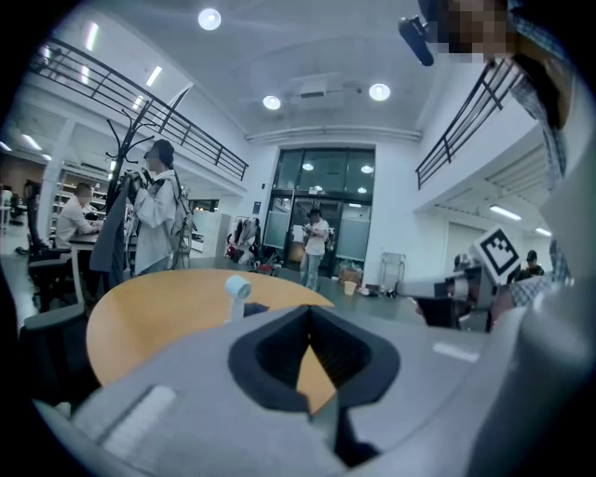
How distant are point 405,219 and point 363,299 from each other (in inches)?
89.23

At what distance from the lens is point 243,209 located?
4565 mm

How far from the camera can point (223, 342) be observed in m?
0.054

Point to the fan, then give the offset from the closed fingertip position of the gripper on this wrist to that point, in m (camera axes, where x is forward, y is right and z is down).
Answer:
(237, 292), offset (0.222, -0.177, 0.094)

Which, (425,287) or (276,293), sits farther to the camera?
(276,293)

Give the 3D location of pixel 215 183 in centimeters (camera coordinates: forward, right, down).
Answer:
(366.0, -260.8, -155.5)

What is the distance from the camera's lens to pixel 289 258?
14.104 feet

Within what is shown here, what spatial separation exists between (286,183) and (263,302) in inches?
175.34

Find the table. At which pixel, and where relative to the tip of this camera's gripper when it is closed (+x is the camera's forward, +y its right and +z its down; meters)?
(205, 303), offset (0.343, -0.389, 0.211)

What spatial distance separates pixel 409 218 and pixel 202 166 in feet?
18.133

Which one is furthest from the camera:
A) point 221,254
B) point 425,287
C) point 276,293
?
point 221,254

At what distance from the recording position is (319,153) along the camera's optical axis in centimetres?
422.1

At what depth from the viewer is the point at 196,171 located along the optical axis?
291.4cm

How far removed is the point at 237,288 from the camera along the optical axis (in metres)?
0.336

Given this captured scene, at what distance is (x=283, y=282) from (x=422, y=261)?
3.702 meters

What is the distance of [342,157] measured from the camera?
13.108 ft

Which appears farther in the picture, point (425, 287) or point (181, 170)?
point (181, 170)

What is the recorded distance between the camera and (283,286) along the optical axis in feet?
2.758

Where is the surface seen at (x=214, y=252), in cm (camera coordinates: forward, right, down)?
(421.9, -294.6, 57.2)
